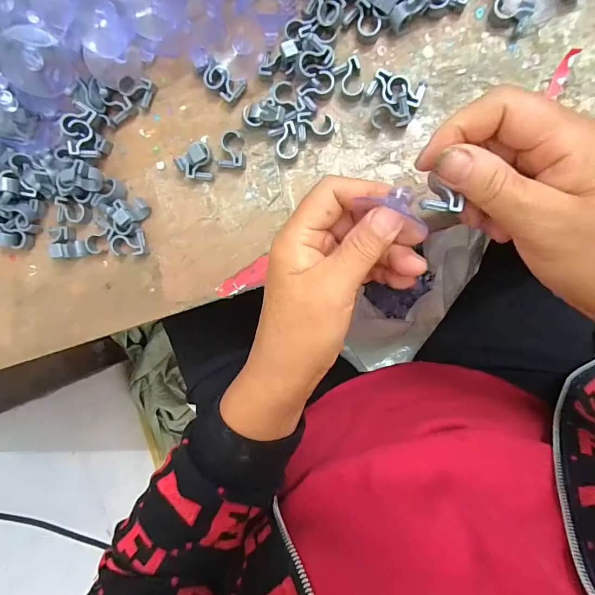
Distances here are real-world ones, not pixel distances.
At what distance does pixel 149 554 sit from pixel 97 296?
0.180 metres

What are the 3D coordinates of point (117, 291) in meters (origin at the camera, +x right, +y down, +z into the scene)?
(-0.137, -0.004, 0.285)

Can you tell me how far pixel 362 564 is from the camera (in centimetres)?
20.6

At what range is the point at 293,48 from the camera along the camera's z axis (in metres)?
0.248

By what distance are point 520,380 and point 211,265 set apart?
1.070 ft

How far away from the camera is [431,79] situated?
25.4 cm

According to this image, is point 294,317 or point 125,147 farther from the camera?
point 125,147

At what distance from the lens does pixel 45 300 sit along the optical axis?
292mm

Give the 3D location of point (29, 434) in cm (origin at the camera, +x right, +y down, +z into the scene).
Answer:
(-45.5, 23.3, 63.8)

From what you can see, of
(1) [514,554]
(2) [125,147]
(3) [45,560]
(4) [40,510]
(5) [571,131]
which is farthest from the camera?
(4) [40,510]

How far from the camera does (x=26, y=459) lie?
634 mm

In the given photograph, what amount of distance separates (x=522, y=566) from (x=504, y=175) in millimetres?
191

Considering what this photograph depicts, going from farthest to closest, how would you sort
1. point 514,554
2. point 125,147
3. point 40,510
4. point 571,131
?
point 40,510 → point 125,147 → point 514,554 → point 571,131

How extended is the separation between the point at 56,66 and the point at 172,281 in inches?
6.53

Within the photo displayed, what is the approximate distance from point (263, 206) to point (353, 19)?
13.8 centimetres

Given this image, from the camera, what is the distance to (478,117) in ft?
0.546

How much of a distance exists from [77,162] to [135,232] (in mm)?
61

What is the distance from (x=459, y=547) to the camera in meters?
0.203

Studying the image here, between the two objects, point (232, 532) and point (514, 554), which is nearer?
point (514, 554)

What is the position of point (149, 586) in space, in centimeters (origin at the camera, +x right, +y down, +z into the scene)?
(-9.5, 18.7, 24.2)

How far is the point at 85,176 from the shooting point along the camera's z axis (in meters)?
0.266

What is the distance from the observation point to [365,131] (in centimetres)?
26.0

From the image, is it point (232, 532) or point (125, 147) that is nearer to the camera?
point (232, 532)
